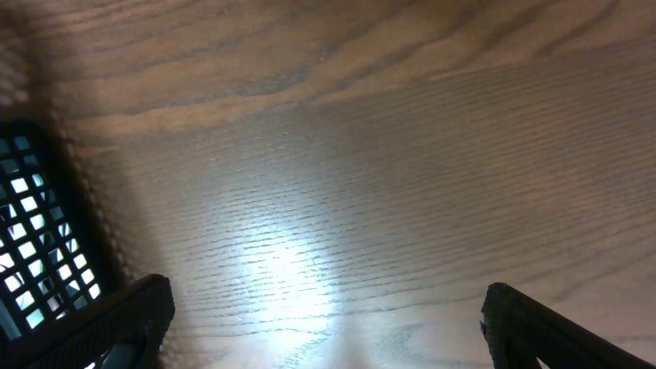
Work out how far left or right the black basket at pixel (57, 271) is from the claw. [centimetres] No need to be exact. Spell it out.
Eighteen centimetres to the left.
how much further does the gripper need to advance to be level with the black basket at pixel (57, 271)
[centimetres] No need to be exact. Spell it out.
Ten centimetres.
